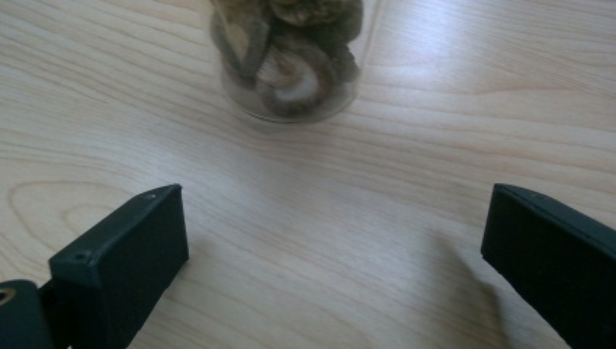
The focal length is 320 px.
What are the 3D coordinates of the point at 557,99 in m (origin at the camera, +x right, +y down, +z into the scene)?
(0.113, -0.034, 0.141)

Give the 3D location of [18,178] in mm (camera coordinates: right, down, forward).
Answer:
(-101, 1, 109)

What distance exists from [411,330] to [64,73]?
16.6cm

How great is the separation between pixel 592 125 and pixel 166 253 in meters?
0.171

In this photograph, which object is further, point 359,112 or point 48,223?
point 359,112

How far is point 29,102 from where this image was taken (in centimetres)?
12.5

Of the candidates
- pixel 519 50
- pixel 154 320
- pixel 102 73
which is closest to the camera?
pixel 154 320

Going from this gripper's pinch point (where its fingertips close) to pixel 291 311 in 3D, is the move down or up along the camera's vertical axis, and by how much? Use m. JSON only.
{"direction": "down", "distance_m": 0.034}

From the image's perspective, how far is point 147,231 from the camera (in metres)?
0.066

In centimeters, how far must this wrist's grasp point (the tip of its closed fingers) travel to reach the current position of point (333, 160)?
1.3

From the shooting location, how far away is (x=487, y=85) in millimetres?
144

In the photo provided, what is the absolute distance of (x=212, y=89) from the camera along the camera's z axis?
0.134m

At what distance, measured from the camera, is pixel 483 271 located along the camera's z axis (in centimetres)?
10.1

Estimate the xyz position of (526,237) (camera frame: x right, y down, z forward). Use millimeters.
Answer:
(50, 15, 71)

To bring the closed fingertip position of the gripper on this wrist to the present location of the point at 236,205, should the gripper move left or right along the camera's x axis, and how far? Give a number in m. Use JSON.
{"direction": "left", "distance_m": 0.033}

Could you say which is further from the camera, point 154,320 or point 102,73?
point 102,73

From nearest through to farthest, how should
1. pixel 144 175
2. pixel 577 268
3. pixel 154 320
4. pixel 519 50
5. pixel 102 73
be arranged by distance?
pixel 577 268 < pixel 154 320 < pixel 144 175 < pixel 102 73 < pixel 519 50

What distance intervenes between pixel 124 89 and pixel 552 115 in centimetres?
18.4

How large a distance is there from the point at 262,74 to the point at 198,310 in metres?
0.078

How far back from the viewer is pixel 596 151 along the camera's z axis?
128mm

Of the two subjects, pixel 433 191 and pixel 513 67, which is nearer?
pixel 433 191

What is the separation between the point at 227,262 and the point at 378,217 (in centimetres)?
5.2

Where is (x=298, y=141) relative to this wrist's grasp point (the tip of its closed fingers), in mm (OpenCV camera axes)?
(-12, -19, 10)

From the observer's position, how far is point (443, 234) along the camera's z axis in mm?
106

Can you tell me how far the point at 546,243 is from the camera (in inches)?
2.62

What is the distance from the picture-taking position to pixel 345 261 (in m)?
0.101

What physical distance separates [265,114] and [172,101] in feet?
0.131
